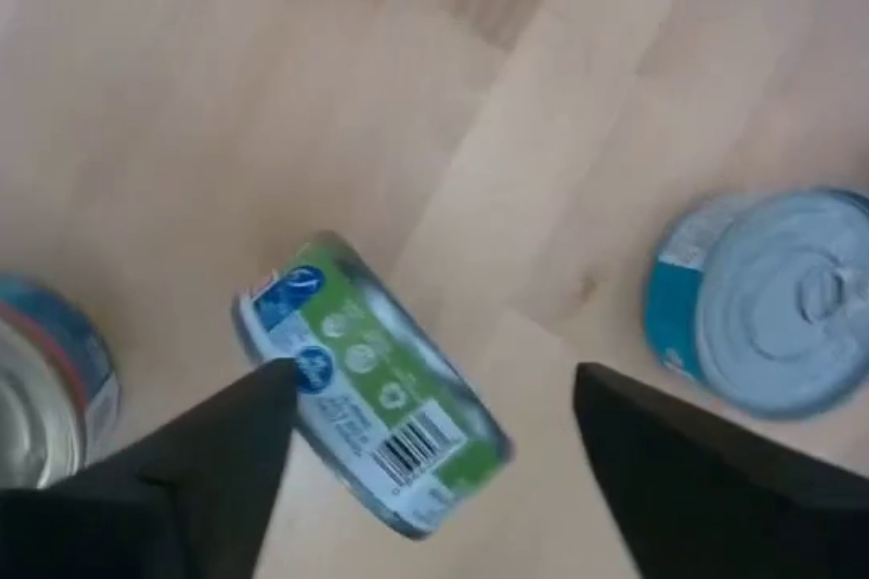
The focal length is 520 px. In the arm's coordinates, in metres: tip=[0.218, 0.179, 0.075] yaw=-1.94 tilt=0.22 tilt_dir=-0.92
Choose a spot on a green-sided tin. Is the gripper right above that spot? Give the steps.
Green-sided tin: at (361, 377)
Where the gripper would land: (440, 381)
Offset right in the picture ~ -0.017 m
Offset up in the picture ~ 0.001 m
Picture right, in the arm's axes = (cos(yaw), sin(yaw)) = (cos(-1.94), sin(-1.94)) = (-0.361, -0.933)
Picture up, in the arm's axes = (-sin(yaw), cos(yaw)) = (0.933, -0.361)
Move = offset right * picture right + offset up * picture up = -0.017 * (-0.361, -0.933) + 0.001 * (0.933, -0.361) = (0.007, 0.016) m
Target = tip + move = (0.218, 0.179) + (0.007, 0.016) = (0.225, 0.195) m
Length of the move = sqrt(0.007**2 + 0.016**2) = 0.017 m
Lined up (within 0.02 m)? 0.017 < 0.02, so yes
